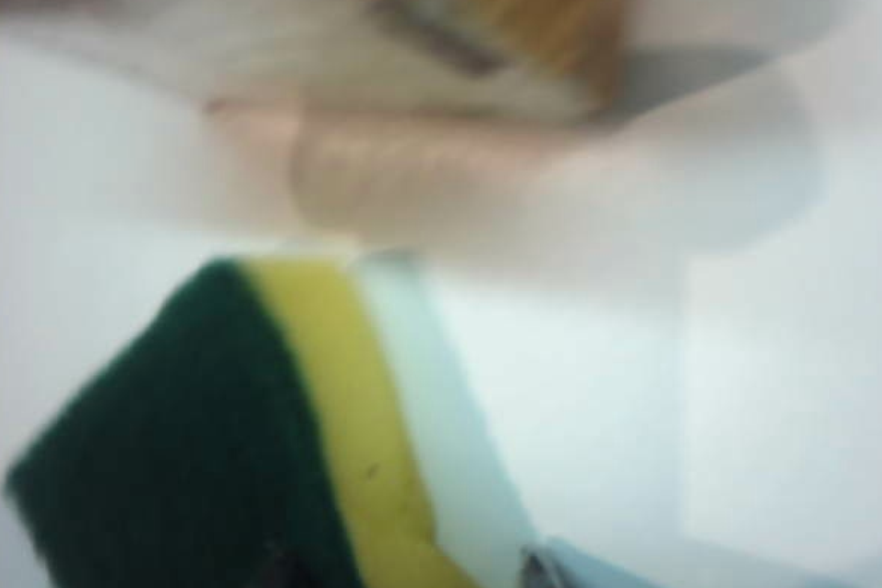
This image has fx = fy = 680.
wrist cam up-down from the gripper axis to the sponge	0.011 m up
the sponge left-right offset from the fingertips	0.025 m left
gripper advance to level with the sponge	0.011 m
